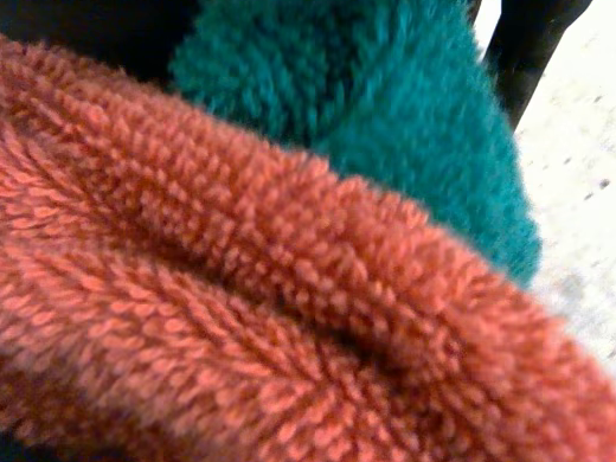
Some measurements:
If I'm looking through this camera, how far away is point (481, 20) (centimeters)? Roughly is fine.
about 52 cm

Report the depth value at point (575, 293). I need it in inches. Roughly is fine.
about 18 in

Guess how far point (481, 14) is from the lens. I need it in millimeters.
about 522 mm

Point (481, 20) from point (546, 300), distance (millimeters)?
about 317 mm

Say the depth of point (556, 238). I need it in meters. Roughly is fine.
about 0.47 m

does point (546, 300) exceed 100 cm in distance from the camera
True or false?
false

